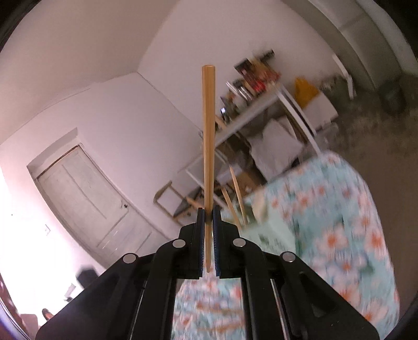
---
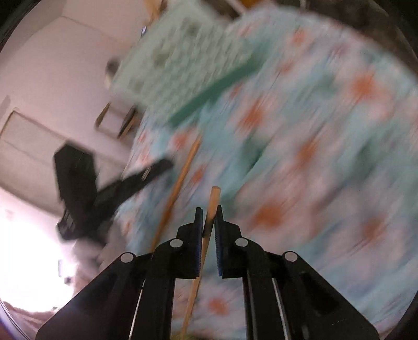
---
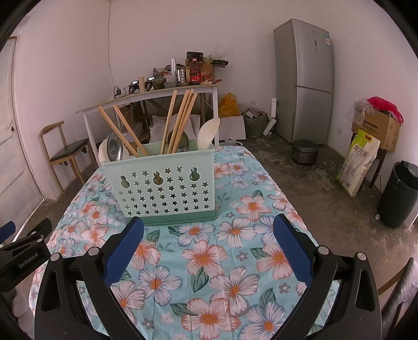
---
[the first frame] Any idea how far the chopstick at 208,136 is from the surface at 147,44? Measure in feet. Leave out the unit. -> 10.7
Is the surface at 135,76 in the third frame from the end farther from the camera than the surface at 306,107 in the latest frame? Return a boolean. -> true
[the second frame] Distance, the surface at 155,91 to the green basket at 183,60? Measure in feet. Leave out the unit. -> 0.2
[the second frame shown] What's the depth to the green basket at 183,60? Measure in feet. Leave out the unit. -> 0.6
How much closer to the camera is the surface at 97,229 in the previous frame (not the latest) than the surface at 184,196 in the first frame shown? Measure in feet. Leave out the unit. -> 6.4
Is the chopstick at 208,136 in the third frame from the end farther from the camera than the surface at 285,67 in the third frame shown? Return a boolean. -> false
